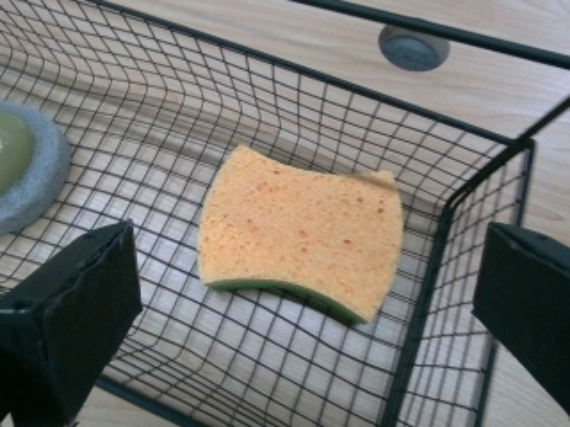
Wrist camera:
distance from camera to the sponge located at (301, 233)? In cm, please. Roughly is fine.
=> 19 centimetres
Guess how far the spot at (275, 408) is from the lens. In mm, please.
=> 190 millimetres
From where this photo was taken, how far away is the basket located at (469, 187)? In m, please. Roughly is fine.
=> 0.20 metres
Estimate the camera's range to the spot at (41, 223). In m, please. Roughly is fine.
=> 0.22 metres
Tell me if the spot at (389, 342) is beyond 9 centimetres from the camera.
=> yep
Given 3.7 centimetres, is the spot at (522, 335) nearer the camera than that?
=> nope
